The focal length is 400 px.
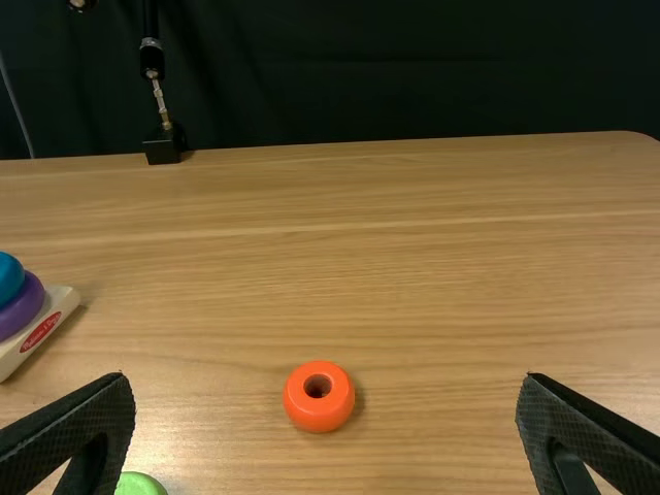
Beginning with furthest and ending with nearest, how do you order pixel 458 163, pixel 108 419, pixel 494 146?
pixel 494 146 → pixel 458 163 → pixel 108 419

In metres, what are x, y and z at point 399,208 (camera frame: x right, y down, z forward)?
(0.084, -0.045, 0.442)

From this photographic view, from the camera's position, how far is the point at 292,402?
0.769 feet

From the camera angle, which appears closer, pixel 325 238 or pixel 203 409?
pixel 203 409

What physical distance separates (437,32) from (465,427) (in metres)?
0.58

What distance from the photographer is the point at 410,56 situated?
62.5 cm

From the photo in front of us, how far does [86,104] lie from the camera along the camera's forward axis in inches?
26.79

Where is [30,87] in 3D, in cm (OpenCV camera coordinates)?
(-49.6, -27.5, 66.9)

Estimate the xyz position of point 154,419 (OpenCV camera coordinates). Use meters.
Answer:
(-0.107, 0.107, 0.250)

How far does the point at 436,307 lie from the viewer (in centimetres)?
31.7

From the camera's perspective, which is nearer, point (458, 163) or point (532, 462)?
point (532, 462)

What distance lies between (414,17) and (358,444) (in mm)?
600

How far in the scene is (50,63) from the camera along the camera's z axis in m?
0.65

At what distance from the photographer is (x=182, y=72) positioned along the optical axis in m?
0.66

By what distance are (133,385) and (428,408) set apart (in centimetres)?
19.7

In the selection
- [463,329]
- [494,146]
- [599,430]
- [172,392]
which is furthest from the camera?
[494,146]

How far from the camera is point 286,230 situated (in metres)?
0.42

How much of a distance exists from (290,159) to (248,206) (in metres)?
0.14

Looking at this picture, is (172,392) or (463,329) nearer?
(172,392)

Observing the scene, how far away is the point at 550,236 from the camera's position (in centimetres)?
38.6

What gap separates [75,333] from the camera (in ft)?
1.03

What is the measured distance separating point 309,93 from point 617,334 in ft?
1.81

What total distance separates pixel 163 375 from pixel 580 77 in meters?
0.72
